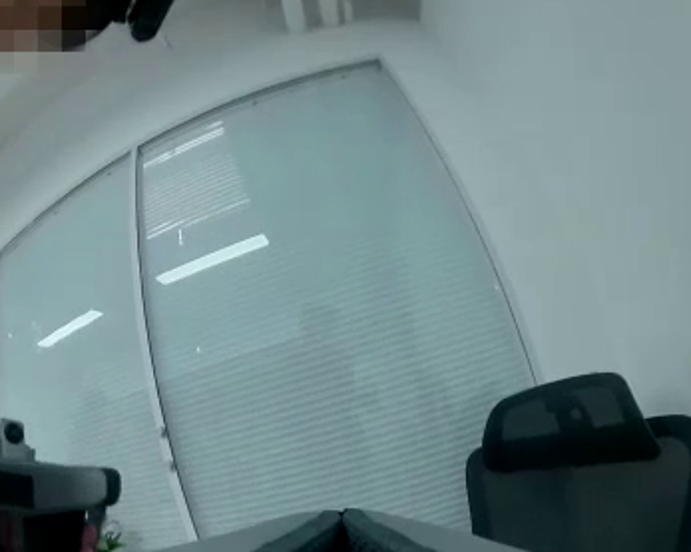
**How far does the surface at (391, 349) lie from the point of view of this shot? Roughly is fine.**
Approx. 33 inches

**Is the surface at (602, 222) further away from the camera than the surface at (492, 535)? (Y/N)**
Y

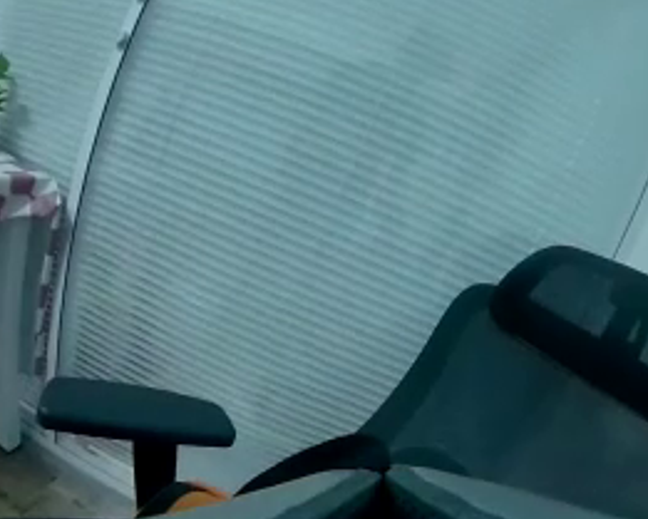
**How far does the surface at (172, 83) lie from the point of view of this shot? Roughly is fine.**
Approx. 29 inches

